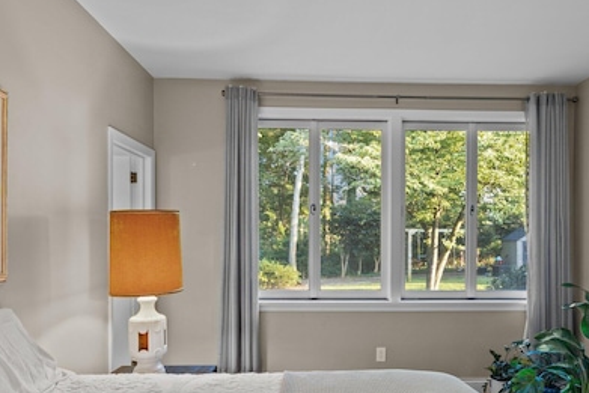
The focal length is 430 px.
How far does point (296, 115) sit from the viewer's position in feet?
11.6

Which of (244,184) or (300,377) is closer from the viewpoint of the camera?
(300,377)

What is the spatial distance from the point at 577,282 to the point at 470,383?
1205mm

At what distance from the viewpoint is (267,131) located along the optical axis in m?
3.63

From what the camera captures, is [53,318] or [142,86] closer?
[53,318]

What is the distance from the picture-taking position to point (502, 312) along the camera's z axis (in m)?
3.26

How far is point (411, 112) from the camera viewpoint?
3456 millimetres

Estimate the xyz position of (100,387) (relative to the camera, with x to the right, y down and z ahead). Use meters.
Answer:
(-0.78, 0.78, 1.75)

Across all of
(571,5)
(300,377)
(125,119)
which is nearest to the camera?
(300,377)

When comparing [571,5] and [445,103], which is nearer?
[571,5]

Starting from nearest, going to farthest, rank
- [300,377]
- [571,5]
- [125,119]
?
1. [300,377]
2. [571,5]
3. [125,119]

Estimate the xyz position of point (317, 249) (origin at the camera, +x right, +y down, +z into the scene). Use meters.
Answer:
(0.20, 0.45, 3.51)

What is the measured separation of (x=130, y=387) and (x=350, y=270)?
6.84ft

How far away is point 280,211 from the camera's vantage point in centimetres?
355

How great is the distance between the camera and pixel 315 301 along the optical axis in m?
3.38

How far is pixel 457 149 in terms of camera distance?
139 inches

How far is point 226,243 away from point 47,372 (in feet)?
5.43

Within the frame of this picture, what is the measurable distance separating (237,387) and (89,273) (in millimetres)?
1234

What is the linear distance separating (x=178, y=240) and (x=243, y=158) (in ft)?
3.71

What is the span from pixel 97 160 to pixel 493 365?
308cm

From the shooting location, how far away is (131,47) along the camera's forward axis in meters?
3.05

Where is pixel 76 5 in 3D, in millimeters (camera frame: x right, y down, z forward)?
(-1144, -1004, 2482)

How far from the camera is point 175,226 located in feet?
7.72
